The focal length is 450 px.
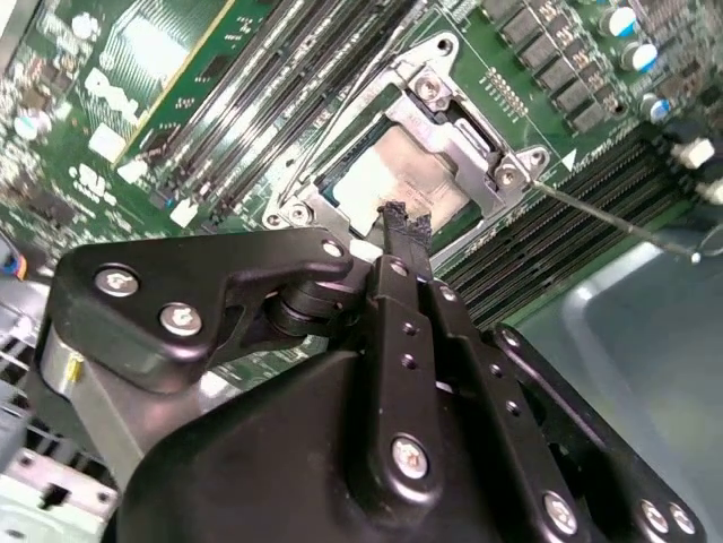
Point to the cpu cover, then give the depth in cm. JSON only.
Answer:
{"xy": [453, 141], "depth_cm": 15.8}

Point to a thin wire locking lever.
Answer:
[610,217]

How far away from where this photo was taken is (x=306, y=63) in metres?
0.156

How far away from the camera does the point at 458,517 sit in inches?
2.57

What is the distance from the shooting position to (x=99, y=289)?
6.8 centimetres

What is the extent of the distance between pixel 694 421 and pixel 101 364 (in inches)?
6.47

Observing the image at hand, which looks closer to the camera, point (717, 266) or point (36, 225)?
point (717, 266)

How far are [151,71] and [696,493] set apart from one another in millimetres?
221

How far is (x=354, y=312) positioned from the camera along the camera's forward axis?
0.115m

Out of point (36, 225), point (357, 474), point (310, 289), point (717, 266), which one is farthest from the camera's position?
point (36, 225)

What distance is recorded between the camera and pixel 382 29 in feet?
0.493

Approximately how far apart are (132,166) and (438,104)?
0.369 ft

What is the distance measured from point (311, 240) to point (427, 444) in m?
0.061

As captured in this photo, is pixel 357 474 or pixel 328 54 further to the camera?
pixel 328 54

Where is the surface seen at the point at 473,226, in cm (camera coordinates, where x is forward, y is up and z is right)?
(18.5, 1.7, 4.7)

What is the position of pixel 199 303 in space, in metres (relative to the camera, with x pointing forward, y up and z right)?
(0.076, -0.006, -0.027)

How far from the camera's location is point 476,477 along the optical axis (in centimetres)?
7.4

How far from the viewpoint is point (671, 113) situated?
0.162 meters

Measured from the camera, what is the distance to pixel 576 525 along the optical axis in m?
0.064
